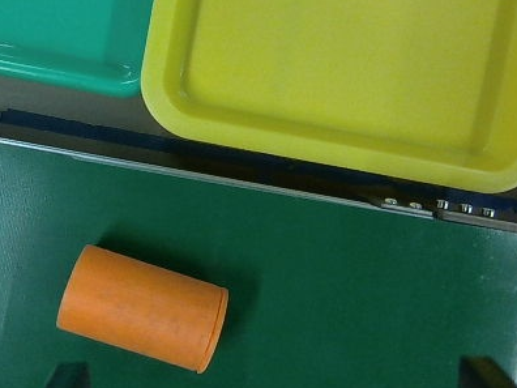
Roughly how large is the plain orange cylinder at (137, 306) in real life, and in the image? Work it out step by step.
True span ≈ 8.3 cm
Edge pixels: (68, 284), (219, 333)
Span in pixels = √((219 − 68)² + (333 − 284)²) = 159 px
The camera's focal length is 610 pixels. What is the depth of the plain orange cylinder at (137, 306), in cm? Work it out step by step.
Depth = focal length × true span / span in pixels = 610 × 8.3 / 159 = 31.8 cm
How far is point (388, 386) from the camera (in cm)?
35.1
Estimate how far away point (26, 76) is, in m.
0.372
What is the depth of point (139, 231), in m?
0.340
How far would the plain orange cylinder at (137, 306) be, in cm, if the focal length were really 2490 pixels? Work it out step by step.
Depth = focal length × true span / span in pixels = 2490 × 8.3 / 159 = 130.0 cm
